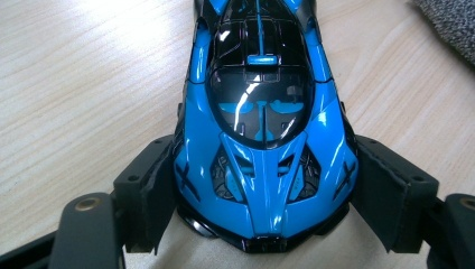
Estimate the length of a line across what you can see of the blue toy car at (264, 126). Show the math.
Physical size ≈ 5.9 cm
Edges: (177, 126), (350, 126)
Apparent size = 350 − 177 = 173 px
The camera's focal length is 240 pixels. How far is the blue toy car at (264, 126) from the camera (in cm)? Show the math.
Depth = focal length × physical size ÷ apparent size = 240 × 5.9 ÷ 173 = 8.2 cm
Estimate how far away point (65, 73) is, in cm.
13.8
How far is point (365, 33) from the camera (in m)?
0.156
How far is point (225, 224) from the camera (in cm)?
7.3
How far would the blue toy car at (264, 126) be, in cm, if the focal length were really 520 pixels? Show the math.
Depth = focal length × physical size ÷ apparent size = 520 × 5.9 ÷ 173 = 17.7 cm
